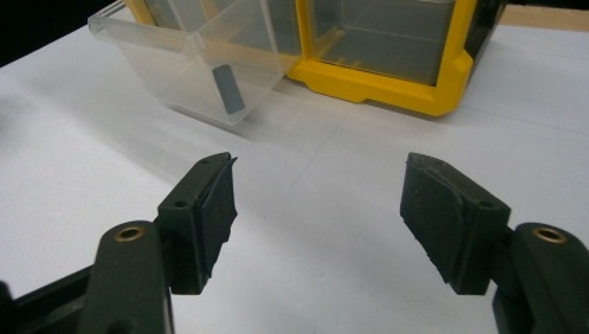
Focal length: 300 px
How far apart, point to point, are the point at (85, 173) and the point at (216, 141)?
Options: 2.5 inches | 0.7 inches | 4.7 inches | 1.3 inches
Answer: 4.7 inches
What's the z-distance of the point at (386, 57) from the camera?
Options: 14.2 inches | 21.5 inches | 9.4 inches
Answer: 9.4 inches
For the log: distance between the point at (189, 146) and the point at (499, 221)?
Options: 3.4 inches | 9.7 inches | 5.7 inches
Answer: 9.7 inches
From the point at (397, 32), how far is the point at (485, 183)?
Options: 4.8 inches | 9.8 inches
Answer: 4.8 inches
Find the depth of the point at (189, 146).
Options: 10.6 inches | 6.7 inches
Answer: 10.6 inches
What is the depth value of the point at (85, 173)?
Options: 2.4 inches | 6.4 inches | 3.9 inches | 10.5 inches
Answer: 10.5 inches
